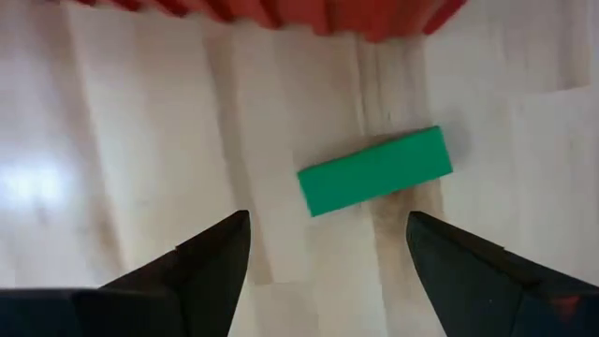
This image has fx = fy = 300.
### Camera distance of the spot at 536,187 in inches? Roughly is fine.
7 in

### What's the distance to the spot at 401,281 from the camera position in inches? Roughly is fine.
8 in

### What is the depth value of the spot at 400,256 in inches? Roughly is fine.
8 in

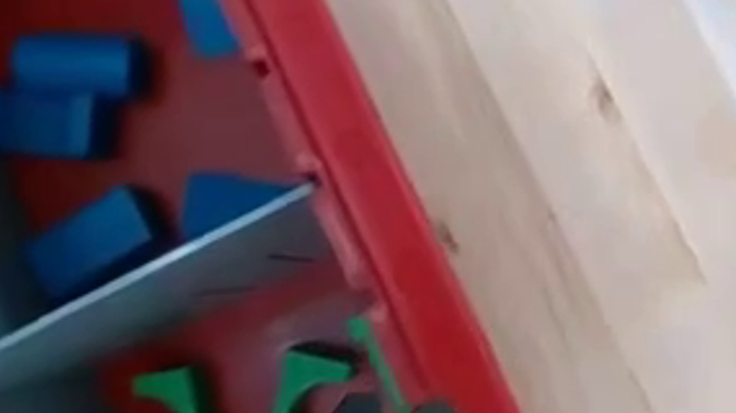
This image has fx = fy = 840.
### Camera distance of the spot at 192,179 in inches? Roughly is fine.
16 in

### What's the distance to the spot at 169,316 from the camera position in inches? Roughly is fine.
13 in

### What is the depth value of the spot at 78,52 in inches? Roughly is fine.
16 in

